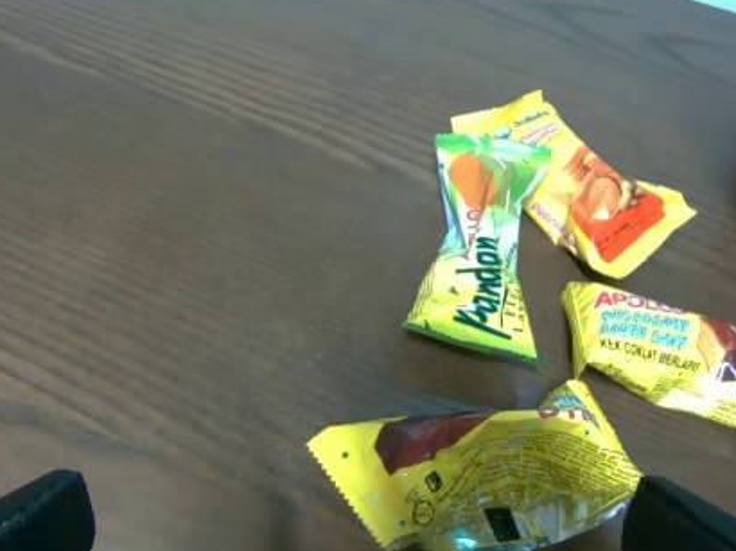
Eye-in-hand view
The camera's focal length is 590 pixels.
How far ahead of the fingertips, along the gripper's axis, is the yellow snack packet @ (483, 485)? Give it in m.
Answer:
0.067
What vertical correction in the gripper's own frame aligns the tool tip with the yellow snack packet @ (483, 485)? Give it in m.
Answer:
down: 0.060
